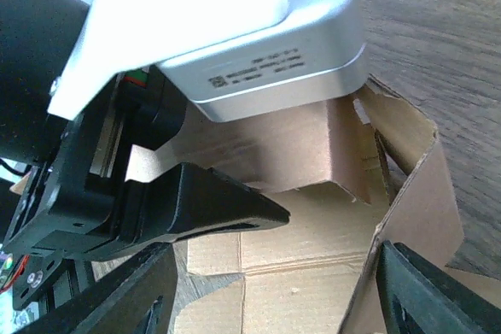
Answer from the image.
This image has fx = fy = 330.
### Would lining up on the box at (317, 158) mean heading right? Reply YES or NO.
YES

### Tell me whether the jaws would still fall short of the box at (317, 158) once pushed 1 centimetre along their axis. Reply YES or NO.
YES

